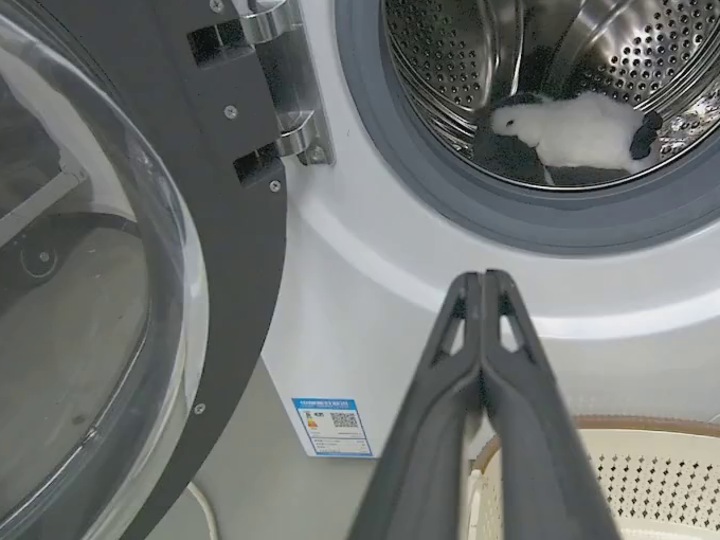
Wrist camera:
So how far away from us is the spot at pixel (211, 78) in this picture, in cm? 30.5 cm.
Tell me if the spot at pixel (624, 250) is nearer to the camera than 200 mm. No.
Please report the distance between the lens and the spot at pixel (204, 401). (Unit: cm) 37.5 cm.
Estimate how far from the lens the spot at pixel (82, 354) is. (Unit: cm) 33.0 cm.
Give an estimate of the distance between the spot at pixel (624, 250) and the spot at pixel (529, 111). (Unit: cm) 23.2 cm.
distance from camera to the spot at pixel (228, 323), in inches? 14.6 in.
